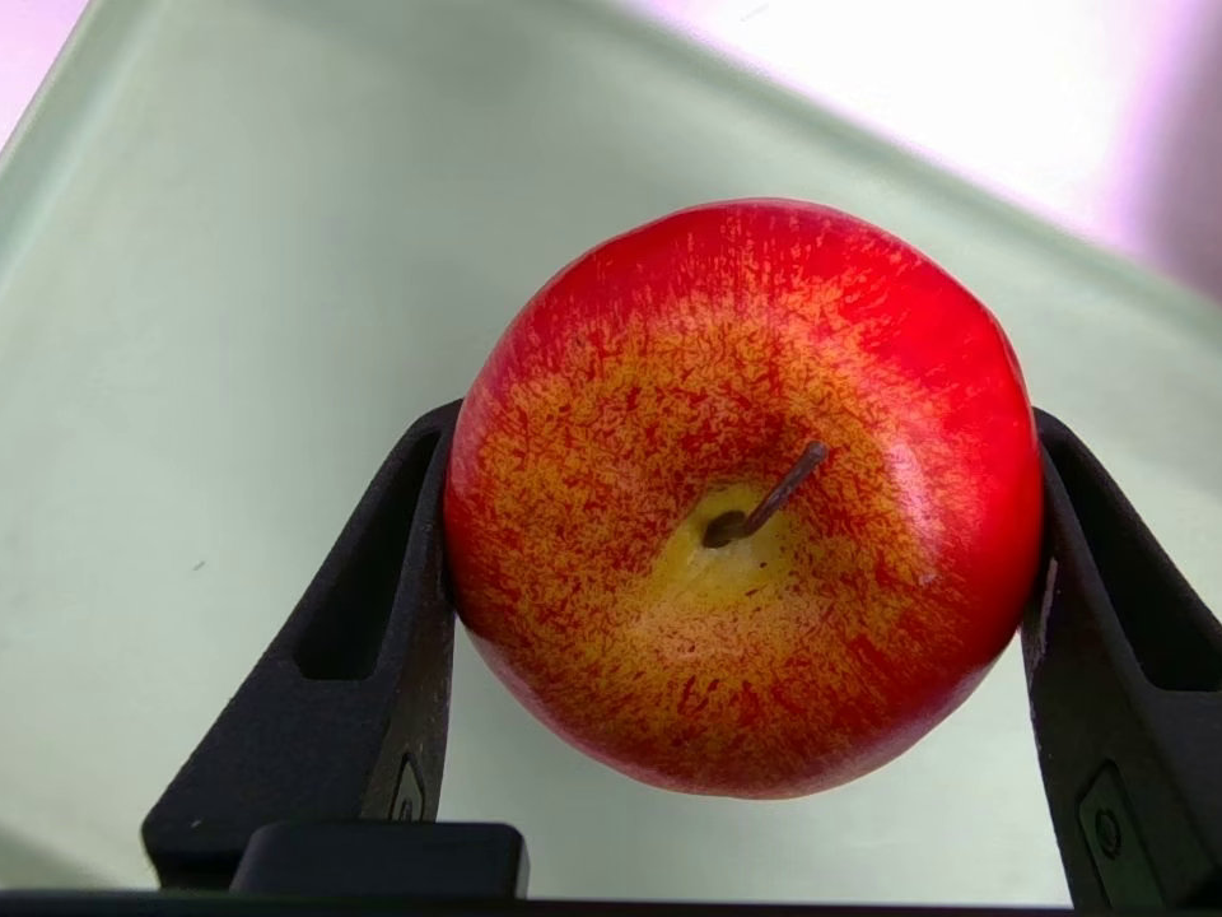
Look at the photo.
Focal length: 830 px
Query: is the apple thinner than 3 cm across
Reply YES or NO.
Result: NO.
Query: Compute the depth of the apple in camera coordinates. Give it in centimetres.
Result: About 8.8 cm.
